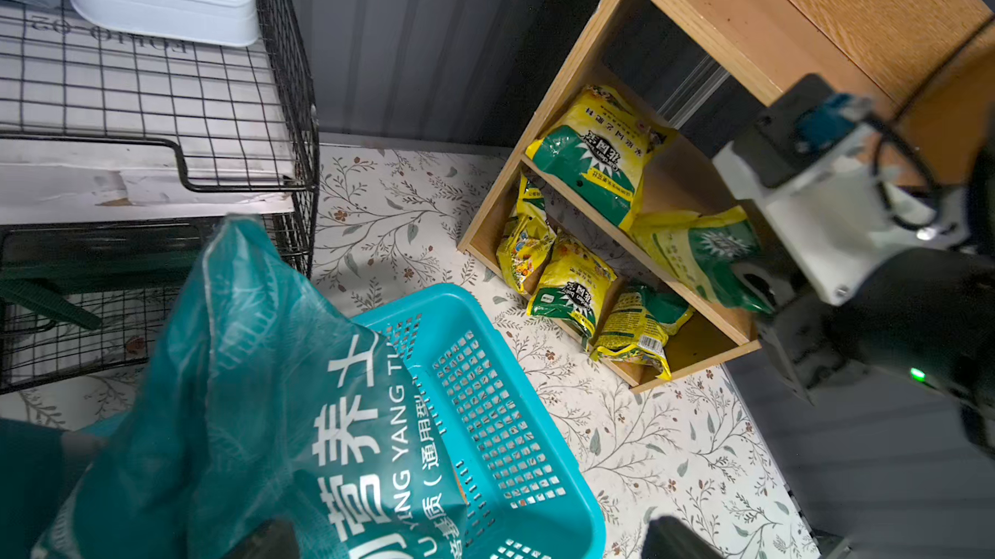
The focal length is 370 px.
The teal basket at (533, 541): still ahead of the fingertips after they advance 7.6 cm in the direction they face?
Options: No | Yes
Yes

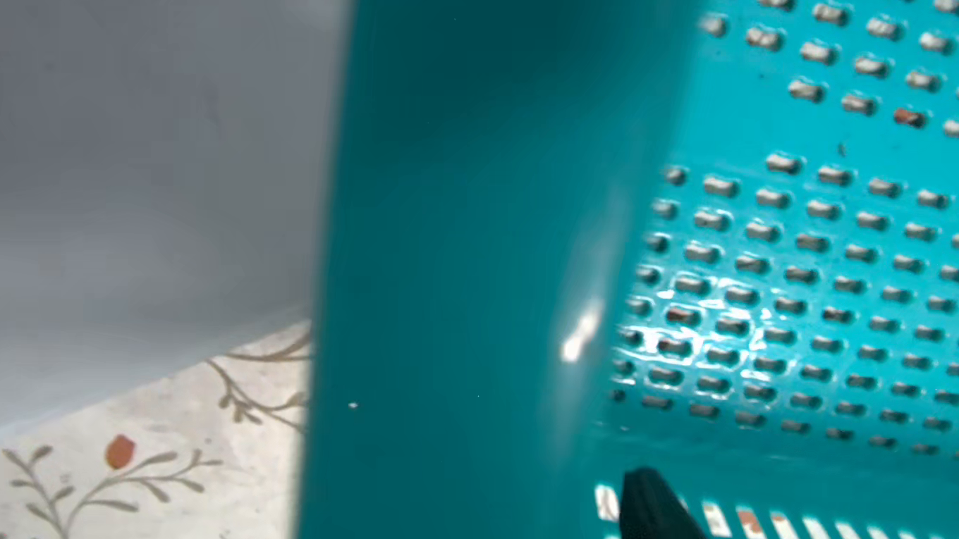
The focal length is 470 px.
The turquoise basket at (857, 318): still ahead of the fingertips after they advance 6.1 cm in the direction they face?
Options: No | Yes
No

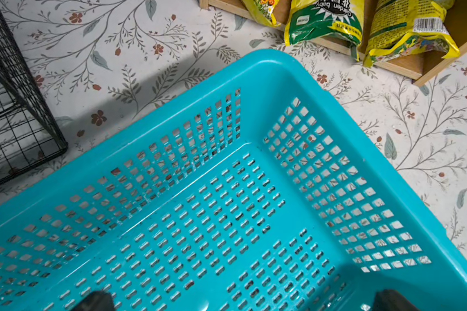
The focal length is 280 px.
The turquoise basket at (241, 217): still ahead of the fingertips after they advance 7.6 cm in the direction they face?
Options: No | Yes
Yes

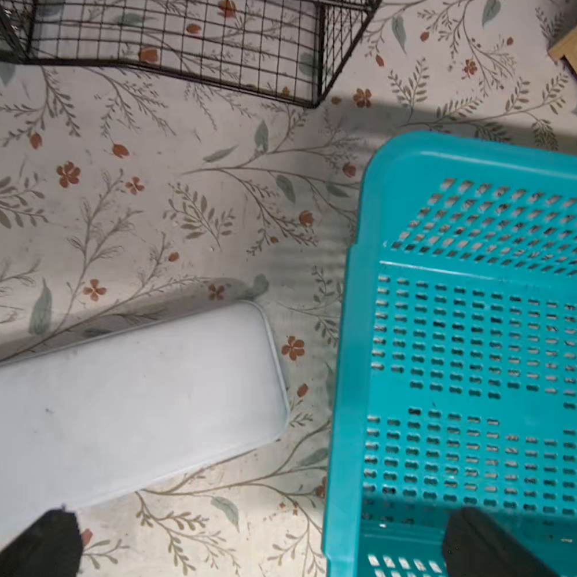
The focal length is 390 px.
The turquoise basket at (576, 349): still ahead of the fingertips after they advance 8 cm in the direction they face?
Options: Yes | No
Yes

